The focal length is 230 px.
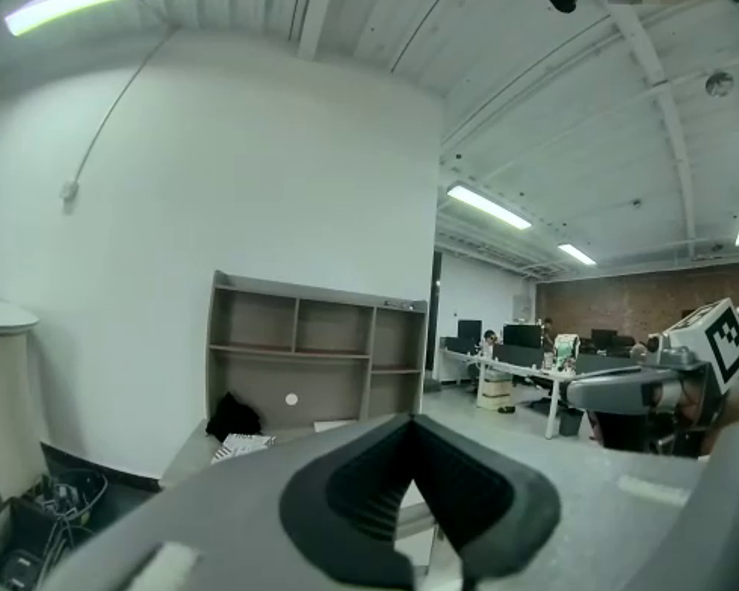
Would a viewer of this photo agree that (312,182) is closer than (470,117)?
Yes

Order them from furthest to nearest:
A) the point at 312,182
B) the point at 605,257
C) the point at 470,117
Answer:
the point at 605,257, the point at 470,117, the point at 312,182

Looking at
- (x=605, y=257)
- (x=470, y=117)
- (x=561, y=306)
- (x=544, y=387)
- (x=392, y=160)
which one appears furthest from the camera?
(x=561, y=306)

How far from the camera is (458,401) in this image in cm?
307.2

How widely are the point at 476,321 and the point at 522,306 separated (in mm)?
2159

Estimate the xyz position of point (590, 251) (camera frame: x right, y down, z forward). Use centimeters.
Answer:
(400.1, -86.4, 298.6)

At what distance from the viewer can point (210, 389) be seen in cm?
73.4

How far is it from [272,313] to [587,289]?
18.147 feet

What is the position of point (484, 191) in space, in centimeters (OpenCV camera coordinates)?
(132.0, -126.1, 234.2)

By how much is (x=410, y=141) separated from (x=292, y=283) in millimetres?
1051

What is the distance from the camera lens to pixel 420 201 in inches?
46.78

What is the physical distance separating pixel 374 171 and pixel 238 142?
0.676 m

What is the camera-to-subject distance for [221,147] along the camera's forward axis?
0.887 m

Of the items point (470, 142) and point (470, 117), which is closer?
point (470, 117)

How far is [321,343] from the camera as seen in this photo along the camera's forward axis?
0.979 metres

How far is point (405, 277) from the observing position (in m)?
1.133

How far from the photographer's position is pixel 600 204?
1805mm

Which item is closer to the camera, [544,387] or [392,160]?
[392,160]

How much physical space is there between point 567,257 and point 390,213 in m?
4.485

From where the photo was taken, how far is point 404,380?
108.4 cm

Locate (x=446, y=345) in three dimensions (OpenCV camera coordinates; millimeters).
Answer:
(1305, 862, 3683)

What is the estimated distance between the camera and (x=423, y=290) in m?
1.162

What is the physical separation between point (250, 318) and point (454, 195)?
6.152 feet
